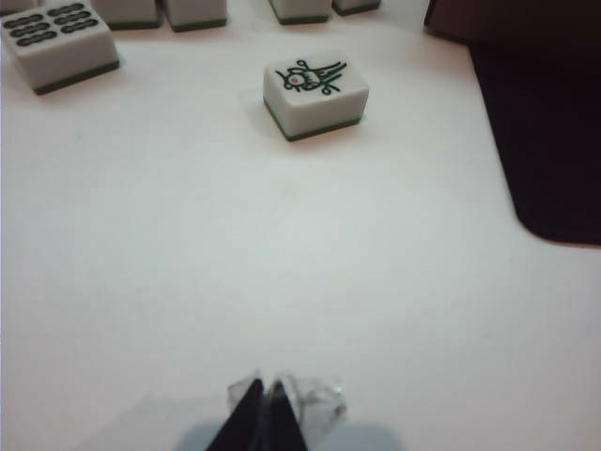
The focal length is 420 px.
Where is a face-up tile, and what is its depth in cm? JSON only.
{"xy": [315, 94], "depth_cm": 19.8}
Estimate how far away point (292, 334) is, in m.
0.158
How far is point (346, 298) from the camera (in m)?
0.169
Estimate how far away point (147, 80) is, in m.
0.221
